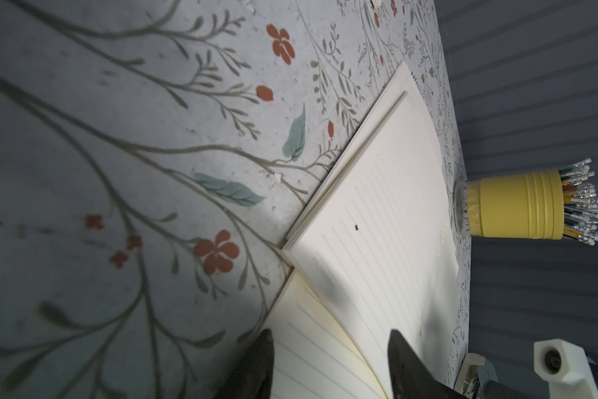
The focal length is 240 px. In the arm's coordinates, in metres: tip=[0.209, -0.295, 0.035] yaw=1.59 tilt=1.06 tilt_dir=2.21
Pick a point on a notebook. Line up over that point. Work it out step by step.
Notebook: at (386, 203)
Where the gripper would land: (289, 328)
Offset right in the picture: about 0.085 m
Offset up in the picture: about 0.059 m
Picture right, in the arm's axes = (cos(yaw), sin(yaw)) = (cos(1.59), sin(1.59)) = (-0.019, 1.000)
Picture up, in the arm's axes = (-sin(yaw), cos(yaw)) = (-1.000, -0.019)
Move = offset right * picture right + offset up * picture up = 0.085 * (-0.019, 1.000) + 0.059 * (-1.000, -0.019) = (-0.061, 0.084) m
New position = tip + move = (0.209, -0.295) + (-0.061, 0.084) = (0.148, -0.211) m
Length of the move = sqrt((-0.061)^2 + 0.084^2) = 0.104 m
Lined up before moving (within 0.02 m)? 0.104 >= 0.02, so no
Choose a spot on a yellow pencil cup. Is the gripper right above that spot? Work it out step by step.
Yellow pencil cup: at (516, 207)
Where the gripper would land: (289, 328)
Offset right in the picture: about 0.429 m
Offset up in the picture: about 0.071 m
Picture right, in the arm's axes = (cos(yaw), sin(yaw)) = (cos(1.59), sin(1.59)) = (-0.019, 1.000)
Picture up, in the arm's axes = (-sin(yaw), cos(yaw)) = (-1.000, -0.019)
Move = offset right * picture right + offset up * picture up = 0.429 * (-0.019, 1.000) + 0.071 * (-1.000, -0.019) = (-0.079, 0.428) m
New position = tip + move = (0.209, -0.295) + (-0.079, 0.428) = (0.130, 0.133) m
Length of the move = sqrt((-0.079)^2 + 0.428^2) = 0.435 m
Lined up (within 0.02 m)? 0.435 >= 0.02, so no
